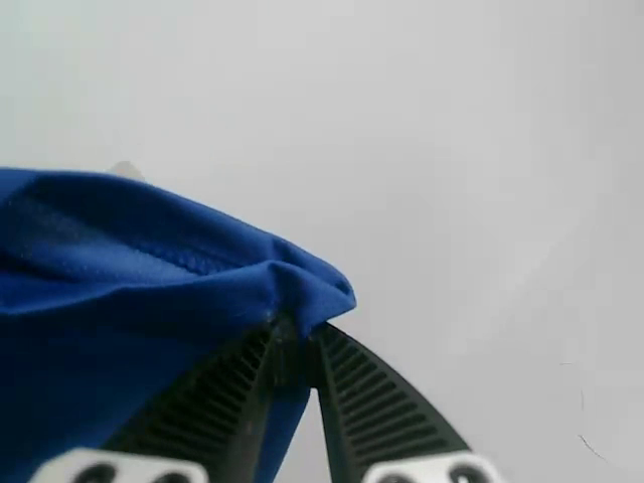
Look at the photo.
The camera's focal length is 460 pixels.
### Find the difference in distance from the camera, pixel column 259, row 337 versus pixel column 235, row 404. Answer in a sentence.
Pixel column 259, row 337 is farther from the camera than pixel column 235, row 404 by 2.3 centimeters.

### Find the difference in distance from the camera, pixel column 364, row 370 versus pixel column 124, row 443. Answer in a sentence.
Pixel column 364, row 370 is farther from the camera than pixel column 124, row 443 by 2.3 centimeters.

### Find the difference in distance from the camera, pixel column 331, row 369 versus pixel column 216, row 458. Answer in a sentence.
Pixel column 331, row 369 is farther from the camera than pixel column 216, row 458 by 2.4 centimeters.

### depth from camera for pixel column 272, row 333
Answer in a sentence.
The scene depth at pixel column 272, row 333 is 11.8 centimeters.

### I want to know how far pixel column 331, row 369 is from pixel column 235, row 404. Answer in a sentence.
Taking depth into account, pixel column 331, row 369 and pixel column 235, row 404 are 2.3 centimeters apart.

